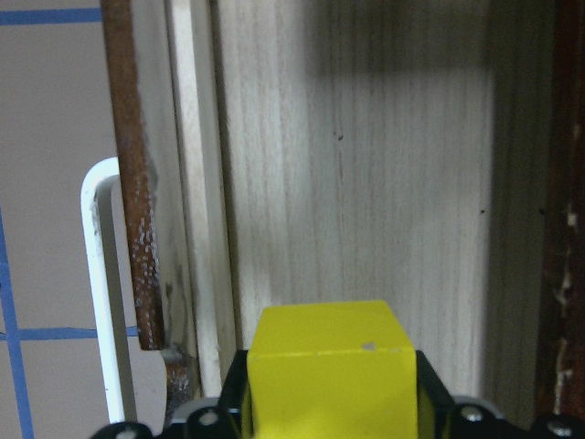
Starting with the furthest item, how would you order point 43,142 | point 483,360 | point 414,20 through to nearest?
point 43,142, point 483,360, point 414,20

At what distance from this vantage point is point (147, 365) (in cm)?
35.3

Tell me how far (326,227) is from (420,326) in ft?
0.232

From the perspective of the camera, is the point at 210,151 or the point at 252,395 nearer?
the point at 252,395

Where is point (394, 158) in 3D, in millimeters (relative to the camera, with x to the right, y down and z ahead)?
(47, -30, 200)

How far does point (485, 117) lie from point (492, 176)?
0.028 meters

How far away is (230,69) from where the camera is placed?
19.2 centimetres

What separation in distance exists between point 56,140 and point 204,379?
24.1 cm

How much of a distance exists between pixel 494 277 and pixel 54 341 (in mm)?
335

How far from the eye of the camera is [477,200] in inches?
8.01

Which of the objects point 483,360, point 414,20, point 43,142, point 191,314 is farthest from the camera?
point 43,142

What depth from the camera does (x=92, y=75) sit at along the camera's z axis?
12.38 inches

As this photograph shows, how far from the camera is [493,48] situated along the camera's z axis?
0.630ft

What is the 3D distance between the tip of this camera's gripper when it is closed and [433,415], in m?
0.046

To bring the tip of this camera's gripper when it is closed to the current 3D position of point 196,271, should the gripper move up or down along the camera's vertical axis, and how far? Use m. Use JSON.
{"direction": "up", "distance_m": 0.038}

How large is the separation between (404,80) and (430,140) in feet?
0.100

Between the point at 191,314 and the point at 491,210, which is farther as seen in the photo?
the point at 491,210

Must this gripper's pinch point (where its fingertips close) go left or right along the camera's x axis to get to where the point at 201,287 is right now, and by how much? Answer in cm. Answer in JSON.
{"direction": "left", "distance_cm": 5.0}

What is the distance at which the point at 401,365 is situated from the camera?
0.126m

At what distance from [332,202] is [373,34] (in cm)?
7.8

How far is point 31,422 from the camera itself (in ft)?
1.176

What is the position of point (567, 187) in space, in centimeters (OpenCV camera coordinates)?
(7.6, -0.9, 11.7)

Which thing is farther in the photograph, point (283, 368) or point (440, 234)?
point (440, 234)

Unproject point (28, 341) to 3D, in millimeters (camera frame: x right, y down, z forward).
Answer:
(-219, 99, 347)

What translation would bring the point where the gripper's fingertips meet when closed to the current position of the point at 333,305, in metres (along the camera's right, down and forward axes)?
(0.003, -0.024, 0.010)

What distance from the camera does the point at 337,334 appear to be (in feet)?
0.462

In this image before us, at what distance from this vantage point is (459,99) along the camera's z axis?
0.643ft
